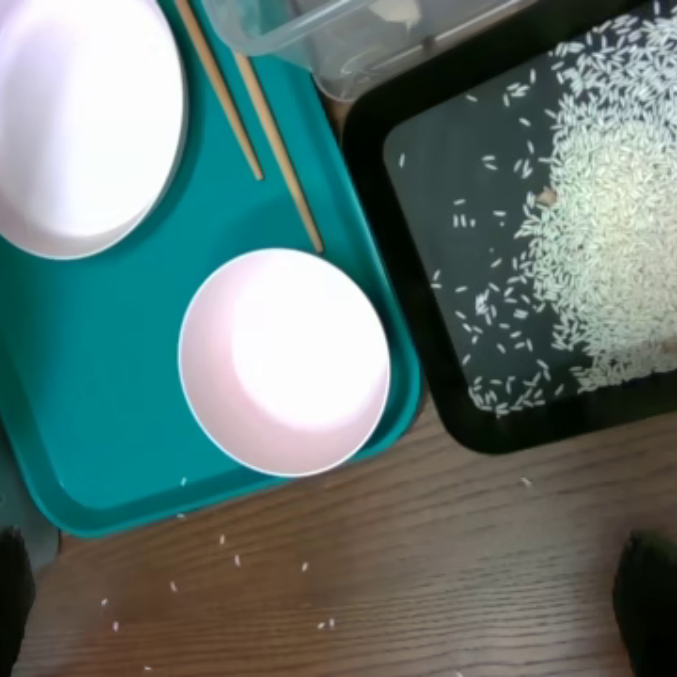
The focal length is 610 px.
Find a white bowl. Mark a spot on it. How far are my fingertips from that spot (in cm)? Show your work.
Where the fingertips would meet: pixel (318, 560), depth ≈ 9.5 cm
White bowl: pixel (284, 363), depth ≈ 36.3 cm
Ahead = object depth - fingertip depth = 36.3 - 9.5 = 26.8 cm
Right of the fingertips ≈ -2.1 cm
Down from the fingertips ≈ -1.8 cm
Total distance = √(ahead² + right² + down²) = √(26.8² + (-2.1)² + (-1.8)²) = 26.9 cm
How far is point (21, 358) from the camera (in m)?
0.444
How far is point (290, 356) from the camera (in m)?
0.361
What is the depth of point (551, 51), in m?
0.293
